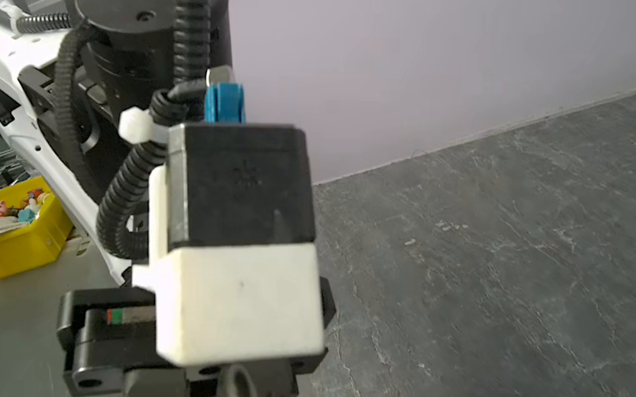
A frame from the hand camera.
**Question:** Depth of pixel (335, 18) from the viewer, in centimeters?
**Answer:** 63.2 cm

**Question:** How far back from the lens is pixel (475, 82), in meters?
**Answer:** 0.719 m

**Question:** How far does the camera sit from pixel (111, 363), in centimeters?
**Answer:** 13.1 cm

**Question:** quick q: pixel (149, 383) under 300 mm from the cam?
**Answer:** yes

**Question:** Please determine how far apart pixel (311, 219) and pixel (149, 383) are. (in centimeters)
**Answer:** 8.2 cm

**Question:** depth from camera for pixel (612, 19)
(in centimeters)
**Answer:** 70.0 cm

